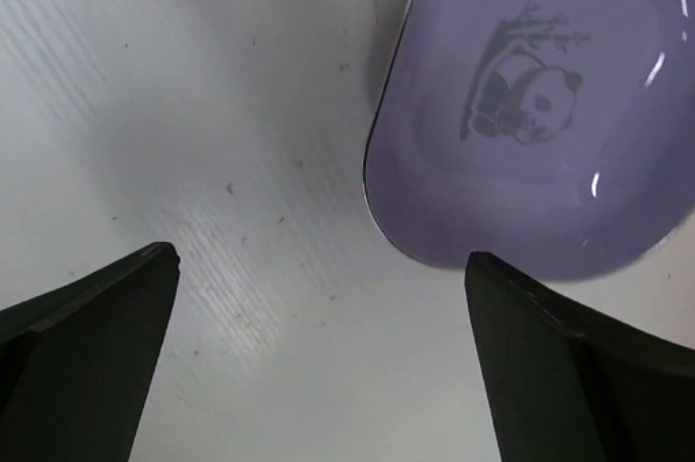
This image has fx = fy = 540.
Where's the lavender plate @ <582, 67> relative to the claw, left or right? right
What's the approach-axis offset to the lavender plate @ <582, 67> from the fingertips? Roughly is fine. Don't use digits. ten centimetres
